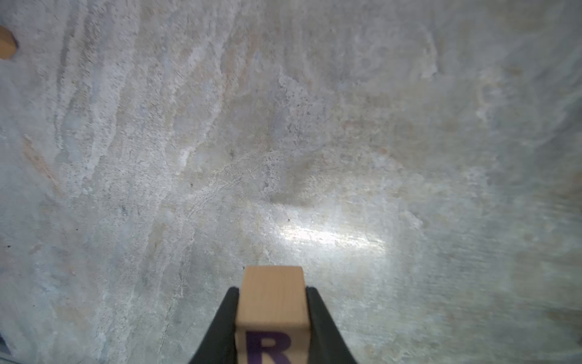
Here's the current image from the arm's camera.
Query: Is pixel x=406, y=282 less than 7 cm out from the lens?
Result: no
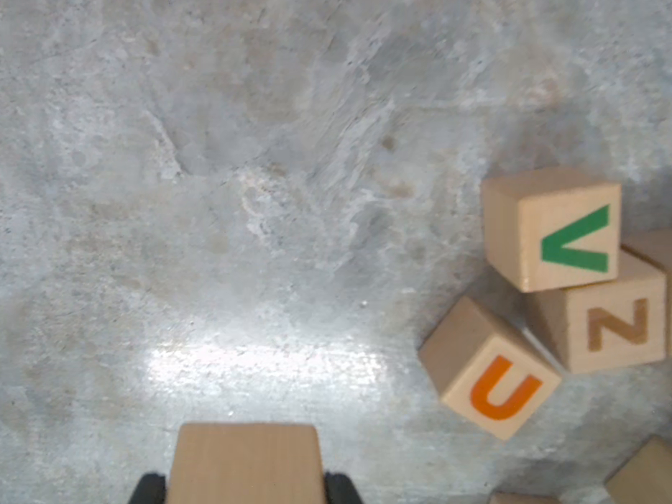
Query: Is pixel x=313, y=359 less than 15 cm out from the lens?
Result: no
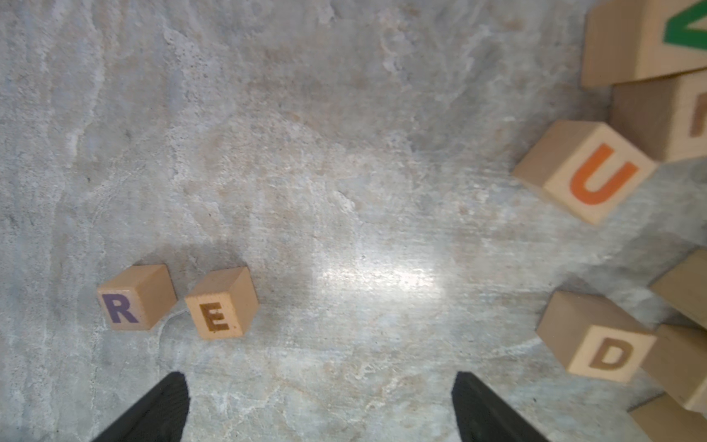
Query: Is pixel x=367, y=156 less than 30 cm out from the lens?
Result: yes
